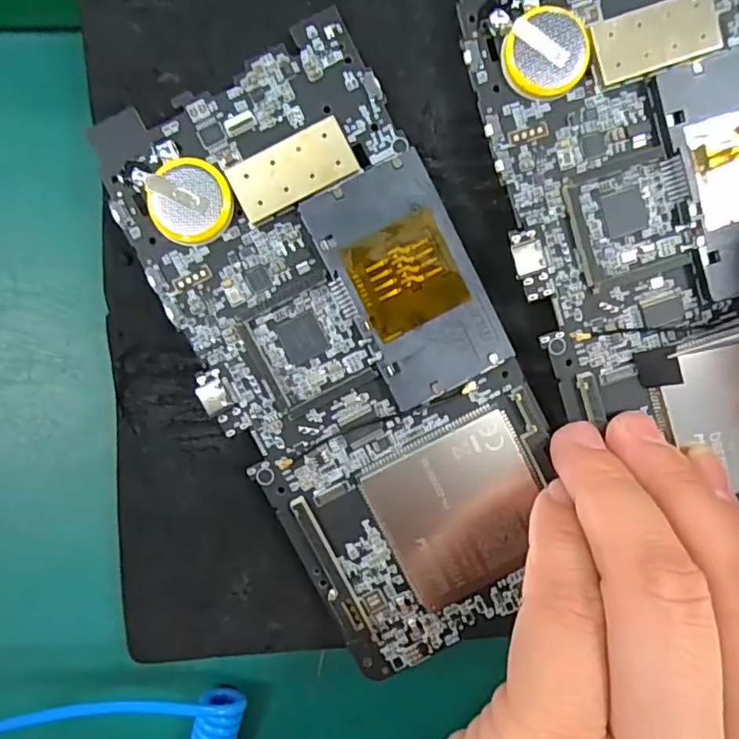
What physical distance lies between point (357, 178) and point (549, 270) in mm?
53

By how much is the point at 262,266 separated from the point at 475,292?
0.053 meters

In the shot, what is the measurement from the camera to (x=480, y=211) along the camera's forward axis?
5.99 inches

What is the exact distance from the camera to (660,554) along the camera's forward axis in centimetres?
10.9

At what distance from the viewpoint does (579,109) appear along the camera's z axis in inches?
5.56

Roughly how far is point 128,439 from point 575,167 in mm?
135

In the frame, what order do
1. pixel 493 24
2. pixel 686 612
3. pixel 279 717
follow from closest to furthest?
pixel 686 612
pixel 493 24
pixel 279 717

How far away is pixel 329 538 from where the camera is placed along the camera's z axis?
0.487 ft

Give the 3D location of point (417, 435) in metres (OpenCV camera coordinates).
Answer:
(0.012, 0.017, 0.148)

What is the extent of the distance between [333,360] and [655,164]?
0.307 feet

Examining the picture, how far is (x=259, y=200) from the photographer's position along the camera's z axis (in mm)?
139

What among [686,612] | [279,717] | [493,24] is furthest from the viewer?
[279,717]

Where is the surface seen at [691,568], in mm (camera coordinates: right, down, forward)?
(60, 37, 107)

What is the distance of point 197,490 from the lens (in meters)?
0.155

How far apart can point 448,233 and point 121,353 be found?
90mm

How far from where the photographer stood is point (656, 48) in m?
0.137

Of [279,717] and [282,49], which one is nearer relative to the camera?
[282,49]

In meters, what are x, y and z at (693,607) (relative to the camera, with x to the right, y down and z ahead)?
(0.058, 0.043, 0.103)

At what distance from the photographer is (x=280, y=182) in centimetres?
13.9

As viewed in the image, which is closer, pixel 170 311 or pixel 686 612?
pixel 686 612

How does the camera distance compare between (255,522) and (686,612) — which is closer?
(686,612)

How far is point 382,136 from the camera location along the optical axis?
14.3 centimetres

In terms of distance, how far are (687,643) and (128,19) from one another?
0.596 feet
